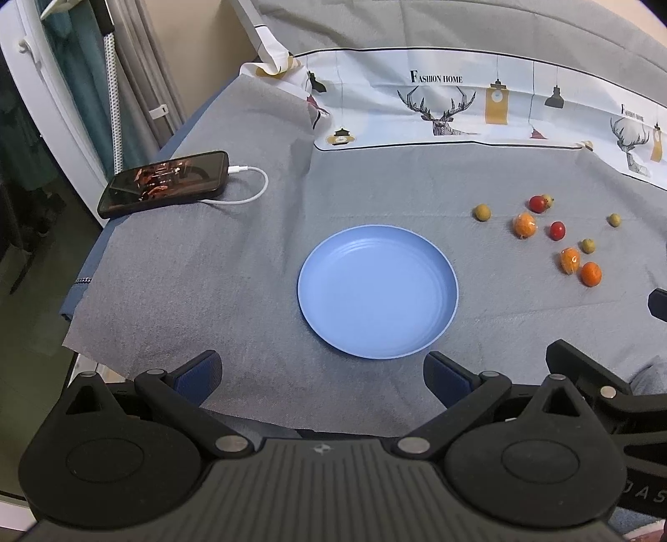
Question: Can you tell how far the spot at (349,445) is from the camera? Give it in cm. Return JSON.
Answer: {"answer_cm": 6.0}

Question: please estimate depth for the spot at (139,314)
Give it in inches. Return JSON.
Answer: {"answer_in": 9.1}

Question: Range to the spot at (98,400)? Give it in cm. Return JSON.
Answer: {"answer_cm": 6.8}

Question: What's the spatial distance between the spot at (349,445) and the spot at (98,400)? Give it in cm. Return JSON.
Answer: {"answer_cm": 7.3}

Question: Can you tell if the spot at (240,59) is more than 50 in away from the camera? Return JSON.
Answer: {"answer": false}

